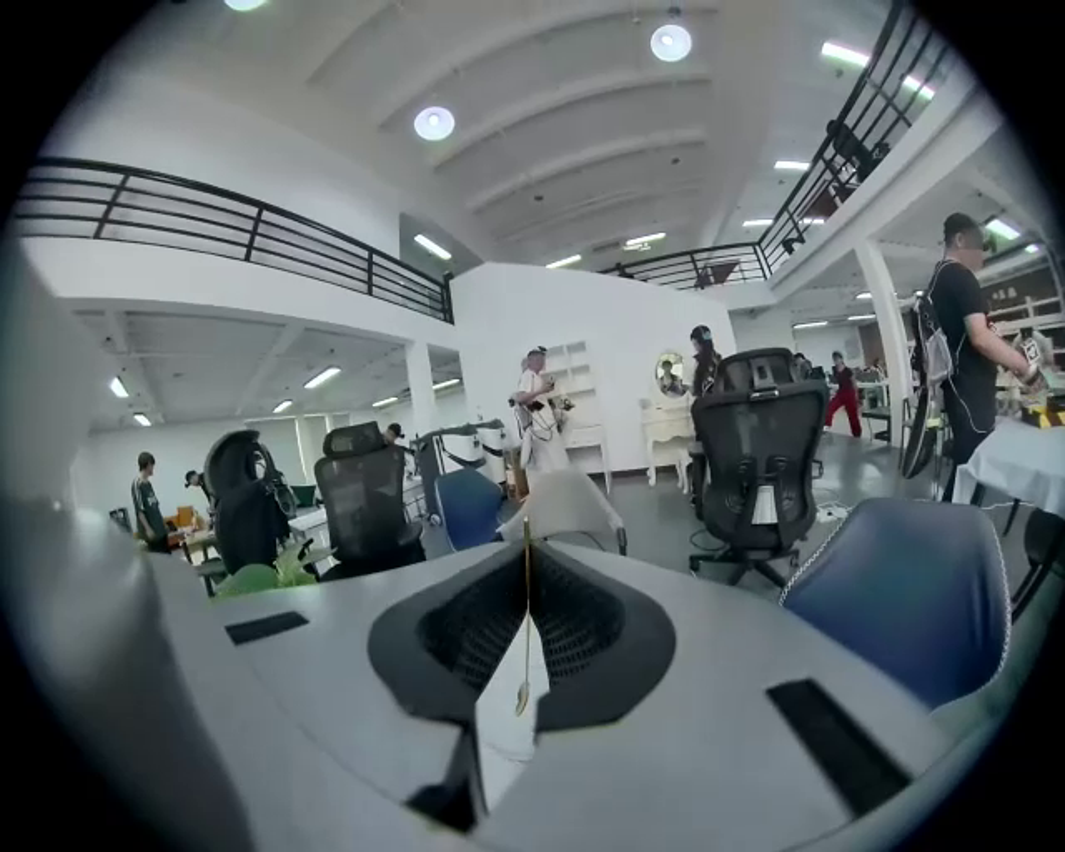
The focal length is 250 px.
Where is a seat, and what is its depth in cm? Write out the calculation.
Position in the image: (563, 501)
Endpoints: (564, 531), (571, 470)
Apparent span = sqrt((571 - 564)**2 + (531 - 470)**2) = 61 px
True span ~ 26.3 cm
Distance from the camera = focal length * true span / apparent span = 250 * 26.3 / 61 = 107.8 cm
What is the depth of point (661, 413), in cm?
279.8
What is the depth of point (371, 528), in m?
1.082
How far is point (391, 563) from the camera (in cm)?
107.3
